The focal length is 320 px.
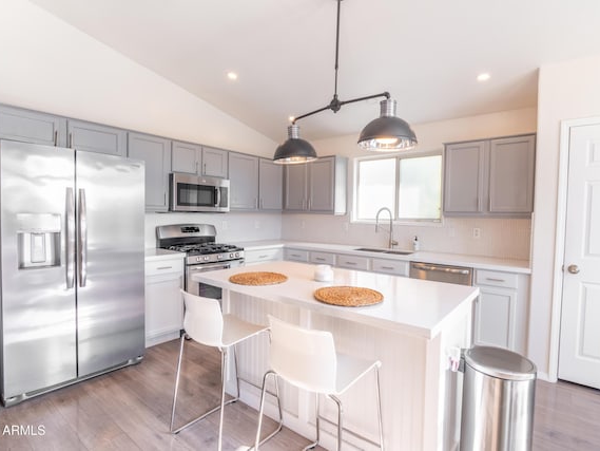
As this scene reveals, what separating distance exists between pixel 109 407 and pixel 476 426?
7.64ft

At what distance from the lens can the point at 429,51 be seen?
2.66m

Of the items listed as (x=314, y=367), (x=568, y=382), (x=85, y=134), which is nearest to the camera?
(x=314, y=367)

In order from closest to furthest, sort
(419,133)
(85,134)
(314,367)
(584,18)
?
1. (314,367)
2. (584,18)
3. (85,134)
4. (419,133)

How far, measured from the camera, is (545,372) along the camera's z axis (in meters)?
2.63

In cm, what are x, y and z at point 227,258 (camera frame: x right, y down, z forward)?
(-86, 39, 376)

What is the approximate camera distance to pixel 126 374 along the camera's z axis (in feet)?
8.81

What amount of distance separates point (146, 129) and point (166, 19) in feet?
4.25

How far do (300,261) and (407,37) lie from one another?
2881 millimetres

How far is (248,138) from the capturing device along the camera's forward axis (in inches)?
189

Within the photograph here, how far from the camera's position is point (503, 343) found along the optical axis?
2840mm

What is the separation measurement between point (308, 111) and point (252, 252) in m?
1.94

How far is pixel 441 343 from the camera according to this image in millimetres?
1370

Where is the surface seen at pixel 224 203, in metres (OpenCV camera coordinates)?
(-0.98, -0.29, 4.14)

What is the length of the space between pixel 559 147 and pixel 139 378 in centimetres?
392

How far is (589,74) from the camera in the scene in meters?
2.40

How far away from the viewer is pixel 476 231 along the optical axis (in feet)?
11.5

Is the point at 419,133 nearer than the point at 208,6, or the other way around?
the point at 208,6

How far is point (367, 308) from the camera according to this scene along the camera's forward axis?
1.49 metres

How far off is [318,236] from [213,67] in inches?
106

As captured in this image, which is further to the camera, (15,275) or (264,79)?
(264,79)

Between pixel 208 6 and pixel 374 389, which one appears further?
pixel 208 6

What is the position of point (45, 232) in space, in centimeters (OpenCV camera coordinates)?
(-184, 5, 233)
